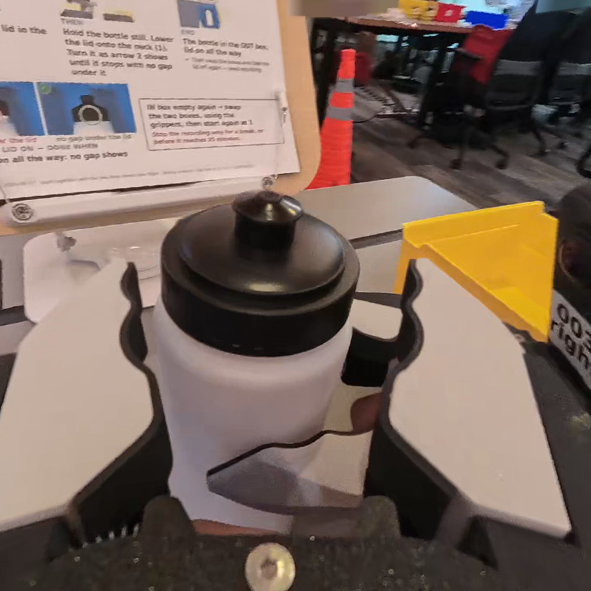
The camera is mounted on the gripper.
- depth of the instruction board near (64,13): 11 in
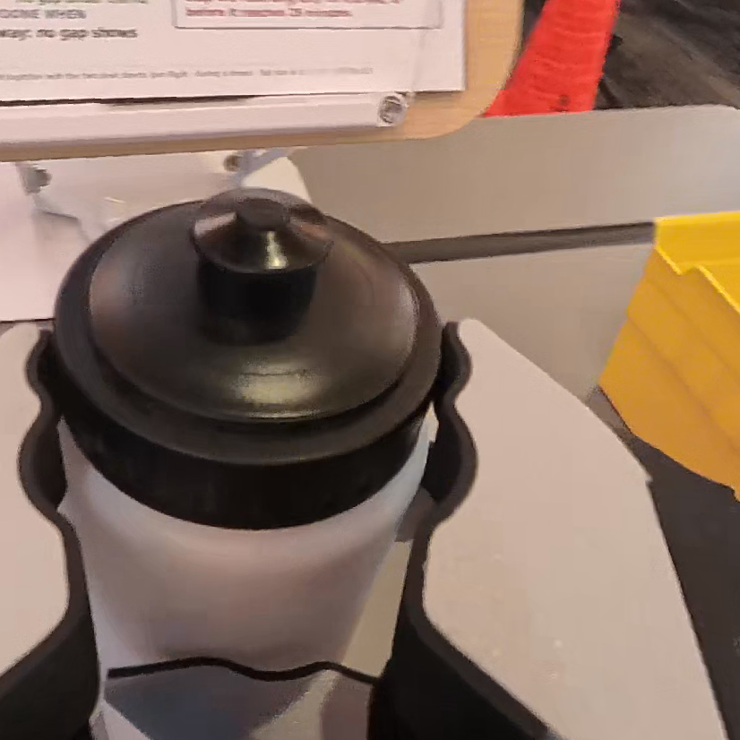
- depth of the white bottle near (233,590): 5 in
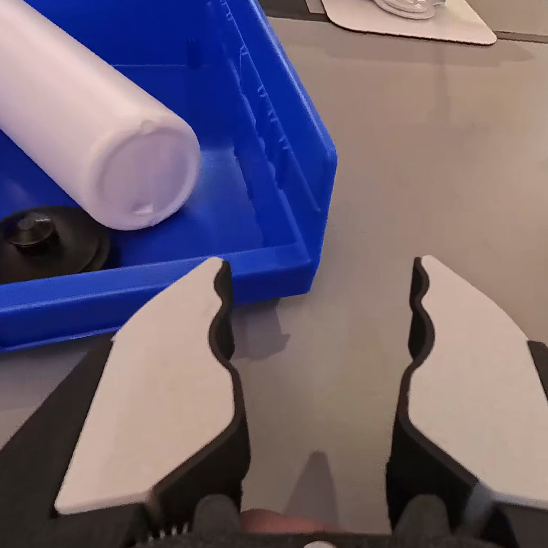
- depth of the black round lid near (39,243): 8 in
